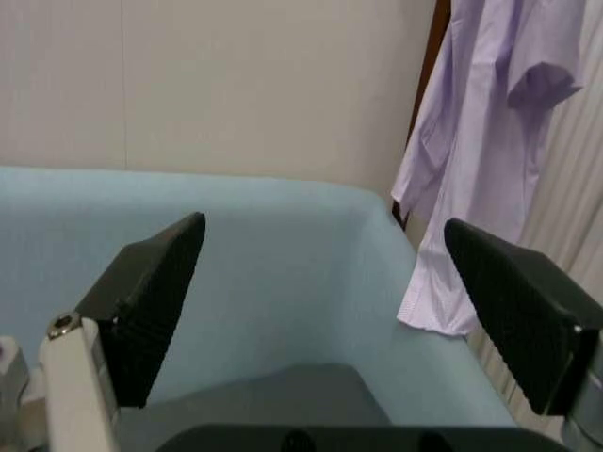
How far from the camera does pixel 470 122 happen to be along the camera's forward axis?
554 millimetres

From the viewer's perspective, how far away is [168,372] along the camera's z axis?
0.713 metres

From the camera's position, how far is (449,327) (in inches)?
24.52

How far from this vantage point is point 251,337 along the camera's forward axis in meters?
0.775

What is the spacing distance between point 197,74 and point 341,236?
439 millimetres

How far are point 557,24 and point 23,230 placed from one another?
35.76 inches

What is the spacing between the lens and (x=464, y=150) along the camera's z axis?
56.4cm

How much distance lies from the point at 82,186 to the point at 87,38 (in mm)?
194

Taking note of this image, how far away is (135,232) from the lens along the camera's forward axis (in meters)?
0.604

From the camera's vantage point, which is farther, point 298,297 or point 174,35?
point 298,297

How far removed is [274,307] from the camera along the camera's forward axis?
2.544ft

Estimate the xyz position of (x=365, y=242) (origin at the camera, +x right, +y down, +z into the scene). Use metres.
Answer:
(0.175, 0.030, 0.810)

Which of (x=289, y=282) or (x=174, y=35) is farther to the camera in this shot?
(x=289, y=282)

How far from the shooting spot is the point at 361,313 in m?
0.819

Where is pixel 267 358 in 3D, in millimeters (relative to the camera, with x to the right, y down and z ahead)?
(-84, 259, 809)

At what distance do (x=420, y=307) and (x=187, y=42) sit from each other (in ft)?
2.003

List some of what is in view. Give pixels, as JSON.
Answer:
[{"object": "dark stand", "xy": [426, 76]}]
